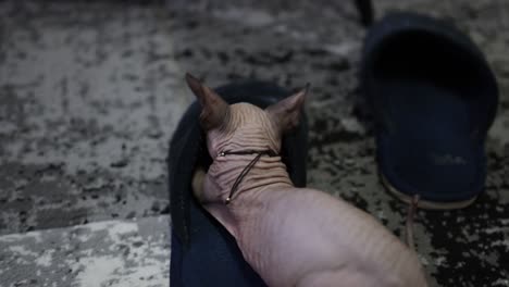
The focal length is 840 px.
Side to side, the width of the blue flip flop at x=429, y=109 is about 0.119 m.
The estimated depth of the blue flip flop at x=429, y=109 from the camera is 0.840 m.
